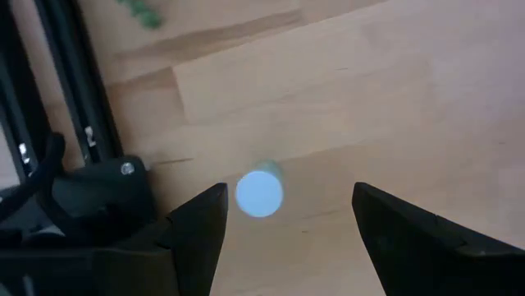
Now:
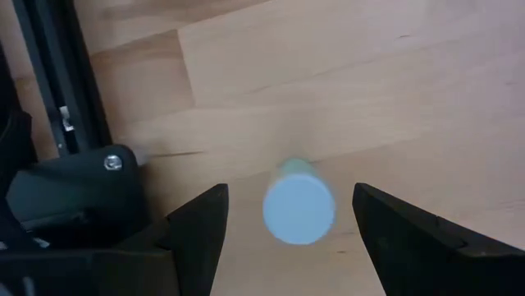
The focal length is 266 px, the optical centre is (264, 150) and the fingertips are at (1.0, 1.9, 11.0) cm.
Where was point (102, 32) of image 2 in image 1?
[114, 70]
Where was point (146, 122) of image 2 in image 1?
[150, 137]
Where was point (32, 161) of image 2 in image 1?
[62, 170]
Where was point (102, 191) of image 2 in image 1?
[120, 191]
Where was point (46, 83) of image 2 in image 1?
[75, 110]
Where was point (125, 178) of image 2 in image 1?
[137, 180]
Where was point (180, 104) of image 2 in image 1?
[176, 123]
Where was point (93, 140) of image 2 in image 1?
[110, 152]
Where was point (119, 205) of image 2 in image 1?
[132, 200]
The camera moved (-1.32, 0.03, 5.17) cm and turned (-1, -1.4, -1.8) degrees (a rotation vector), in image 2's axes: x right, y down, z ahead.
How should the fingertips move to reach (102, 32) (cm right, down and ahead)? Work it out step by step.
Same point in image 1: (114, 70)
Lens distortion: small
Without the rotation = (114, 70) rotated by (1, 1.4, 1.8) degrees = (124, 61)
Shift in y = 61 - 32 = 29 px
Pixels from centre = 61 - 150 = -89 px
Depth = (focal length * move down - pixels from centre * move ahead) / shift = (266 * 0.03 - (-89) * 5.17) / 29 = (7.98 - (-460.13)) / 29 = 468.11 / 29 = 16.1 cm
Right of the camera = (x - centre x) * depth / focal length = (102 - 264) * 16.1 / 266 = -9.8 cm
Down from the camera = (y - centre y) * depth / focal length = (32 - 150) * 16.1 / 266 = -7.1 cm
From the fingertips = (right, down, depth) - fingertips = (-9.8, -7.1, 16.1) - (1.0, 1.9, 11.0) = (-10.8, -9.0, 5.1) cm
Is that point where the fingertips would close? no
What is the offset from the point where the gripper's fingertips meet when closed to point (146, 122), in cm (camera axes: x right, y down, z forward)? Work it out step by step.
Same point in image 1: (150, 137)
Lens distortion: small
Without the rotation = (150, 137) rotated by (1, 1.4, 1.8) degrees = (158, 129)
Shift in x = 158 - 146 = 12 px
Pixels from centre = 158 - 264 = -106 px
Depth = (focal length * move right - pixels from centre * move ahead) / shift = (266 * (-1.32) - (-106) * 5.17) / 12 = (-351.12 - (-548.02)) / 12 = 196.9 / 12 = 16.4 cm
Right of the camera = (x - centre x) * depth / focal length = (146 - 264) * 16.4 / 266 = -7.3 cm
Down from the camera = (y - centre y) * depth / focal length = (122 - 150) * 16.4 / 266 = -1.7 cm
From the fingertips = (right, down, depth) - fingertips = (-7.3, -1.7, 16.4) - (1.0, 1.9, 11.0) = (-8.3, -3.6, 5.4) cm
Is that point where the fingertips would close? no
